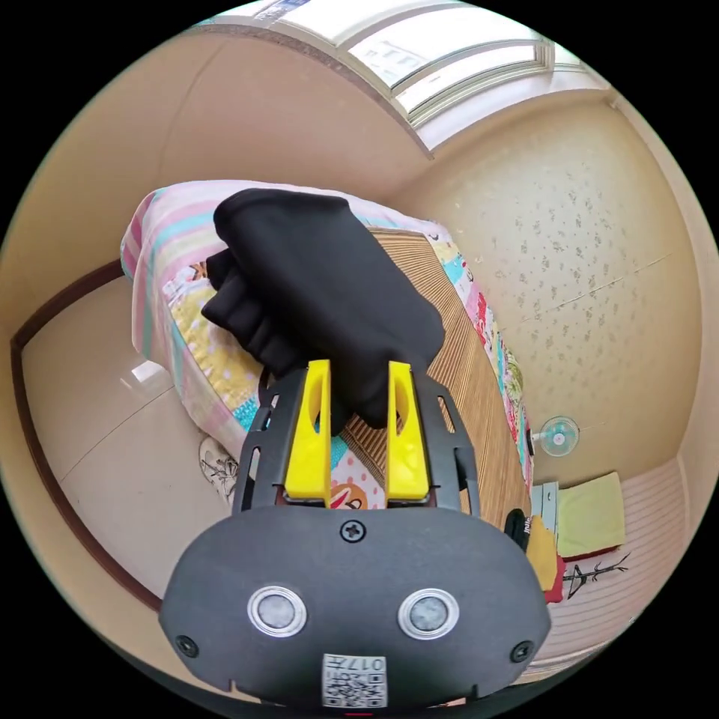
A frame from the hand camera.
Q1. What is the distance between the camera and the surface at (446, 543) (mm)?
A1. ~41 mm

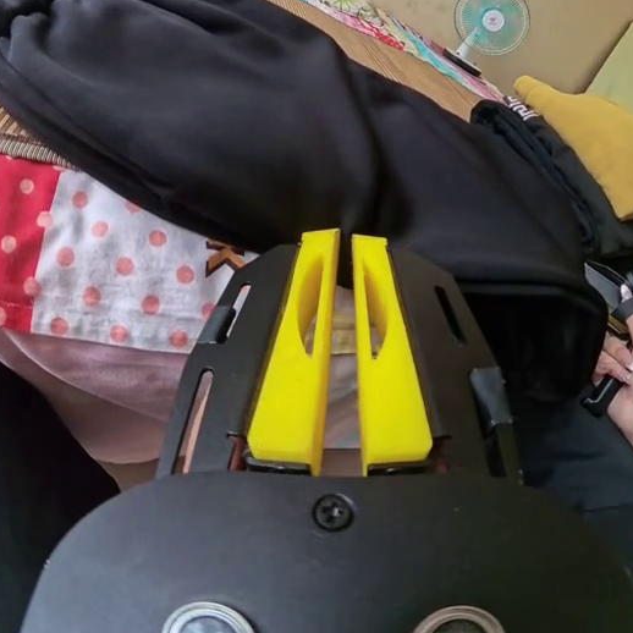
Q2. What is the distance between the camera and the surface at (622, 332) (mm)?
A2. ~247 mm

